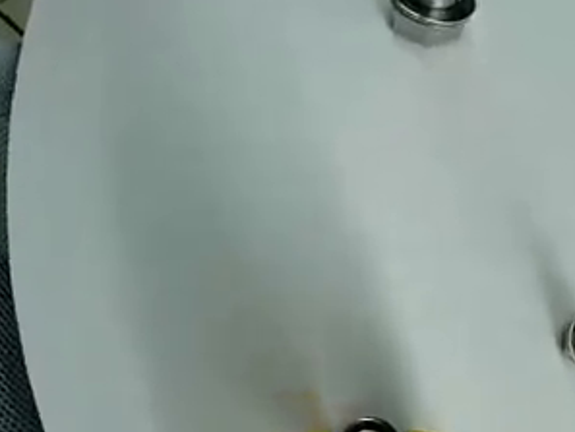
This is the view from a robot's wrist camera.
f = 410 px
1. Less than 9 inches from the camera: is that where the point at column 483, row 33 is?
yes
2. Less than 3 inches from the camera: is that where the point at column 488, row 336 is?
no
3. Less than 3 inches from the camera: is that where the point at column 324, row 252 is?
no
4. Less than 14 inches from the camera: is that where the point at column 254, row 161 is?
yes
